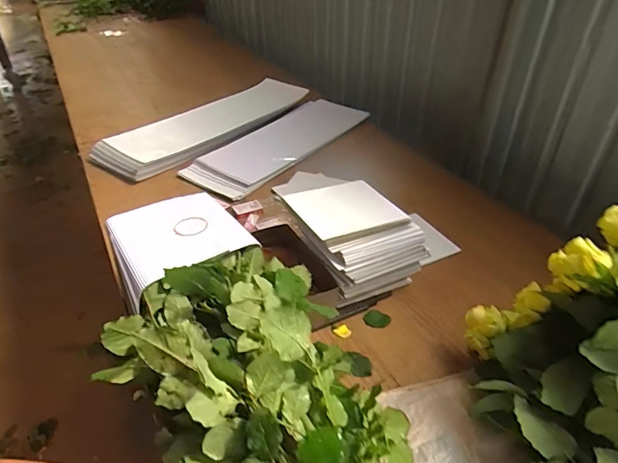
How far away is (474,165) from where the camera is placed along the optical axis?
4.339 ft

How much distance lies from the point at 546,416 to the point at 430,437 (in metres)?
0.152

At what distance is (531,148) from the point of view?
1.161 meters

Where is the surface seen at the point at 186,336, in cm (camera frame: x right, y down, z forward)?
(-14.3, 12.2, 49.4)

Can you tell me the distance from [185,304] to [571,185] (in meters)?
0.995

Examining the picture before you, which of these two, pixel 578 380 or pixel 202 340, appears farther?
pixel 578 380

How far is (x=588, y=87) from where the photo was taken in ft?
3.293

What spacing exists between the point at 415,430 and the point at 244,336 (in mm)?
300

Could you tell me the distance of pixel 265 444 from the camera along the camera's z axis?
389 millimetres

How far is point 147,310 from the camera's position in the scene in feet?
1.884

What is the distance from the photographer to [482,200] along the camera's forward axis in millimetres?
1246

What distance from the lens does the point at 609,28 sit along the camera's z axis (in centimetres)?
93.6

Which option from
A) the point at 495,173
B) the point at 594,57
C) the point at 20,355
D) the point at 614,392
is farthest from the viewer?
the point at 20,355

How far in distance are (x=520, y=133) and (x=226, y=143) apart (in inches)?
32.61

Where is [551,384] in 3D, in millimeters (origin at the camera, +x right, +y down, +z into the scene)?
(309, 195, 556)

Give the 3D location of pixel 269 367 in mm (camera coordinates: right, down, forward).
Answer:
(-39, 136, 426)

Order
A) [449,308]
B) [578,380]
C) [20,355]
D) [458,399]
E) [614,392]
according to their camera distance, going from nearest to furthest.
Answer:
1. [614,392]
2. [578,380]
3. [458,399]
4. [449,308]
5. [20,355]

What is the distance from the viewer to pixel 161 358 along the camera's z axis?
0.494 metres

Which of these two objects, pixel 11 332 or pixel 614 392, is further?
pixel 11 332

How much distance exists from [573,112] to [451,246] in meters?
0.460

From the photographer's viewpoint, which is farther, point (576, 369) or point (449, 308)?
point (449, 308)

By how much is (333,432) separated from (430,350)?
0.396 metres

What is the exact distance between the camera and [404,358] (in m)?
0.725
